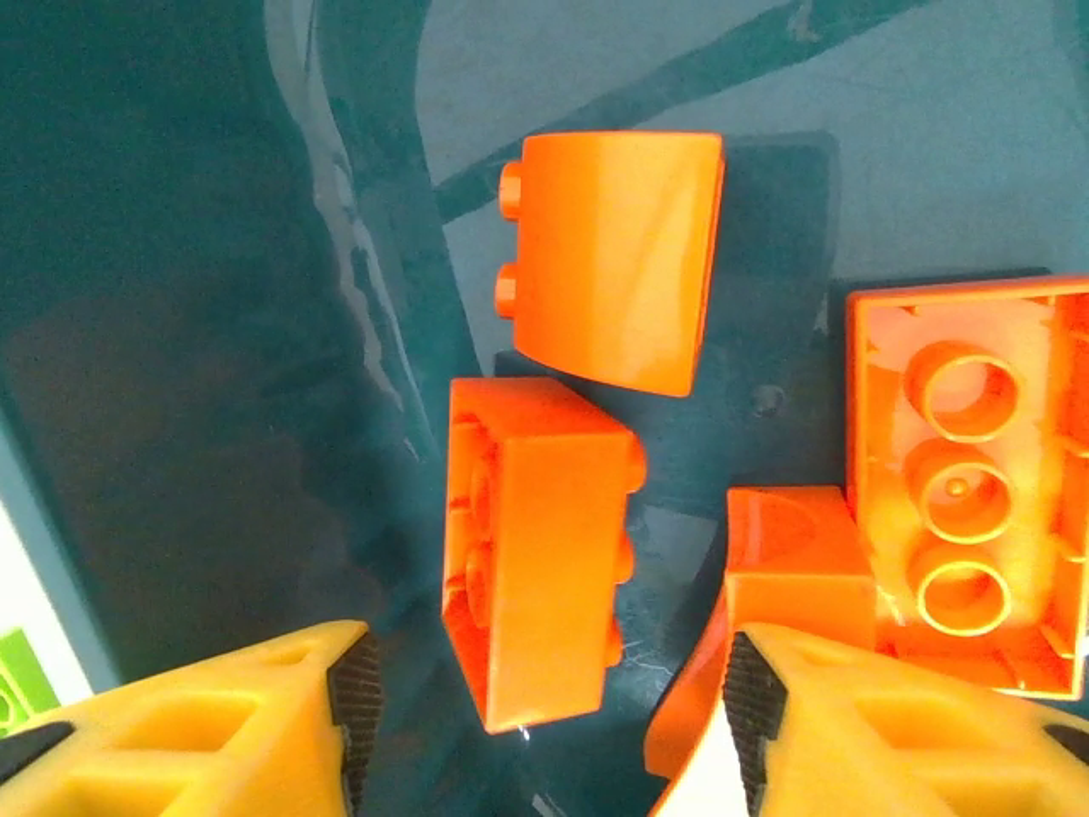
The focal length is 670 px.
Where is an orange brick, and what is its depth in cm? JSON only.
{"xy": [536, 554], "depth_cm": 9.5}
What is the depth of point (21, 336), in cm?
7.3
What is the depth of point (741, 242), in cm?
10.5
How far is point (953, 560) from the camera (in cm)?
9.7
